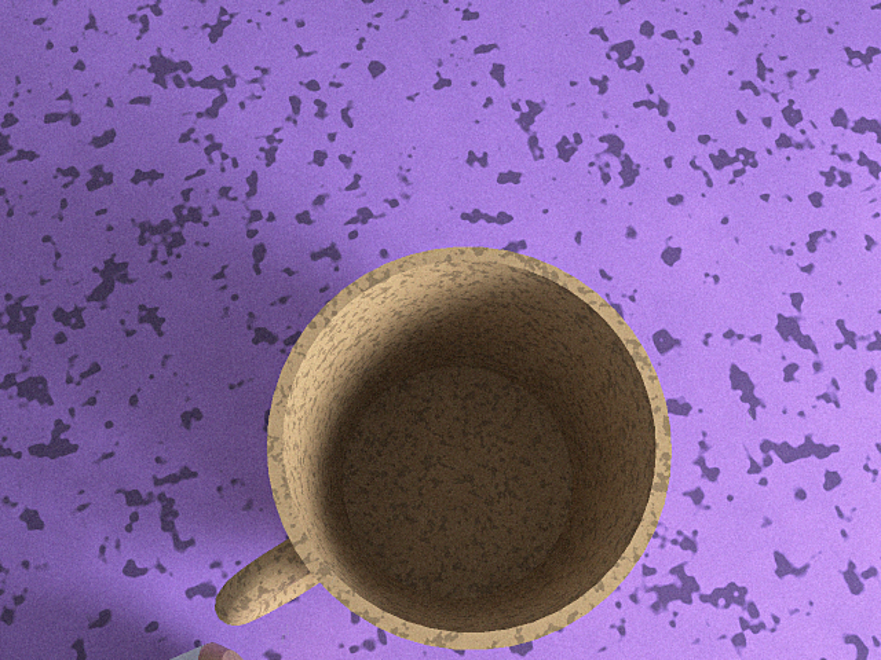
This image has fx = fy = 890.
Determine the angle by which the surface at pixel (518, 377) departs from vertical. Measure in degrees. ~5°
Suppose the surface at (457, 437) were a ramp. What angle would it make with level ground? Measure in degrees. ~0°
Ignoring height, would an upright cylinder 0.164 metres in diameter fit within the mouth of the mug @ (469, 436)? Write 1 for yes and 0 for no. 0
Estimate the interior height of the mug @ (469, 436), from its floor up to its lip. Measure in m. ~0.095 metres
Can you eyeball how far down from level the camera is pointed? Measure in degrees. ~75°
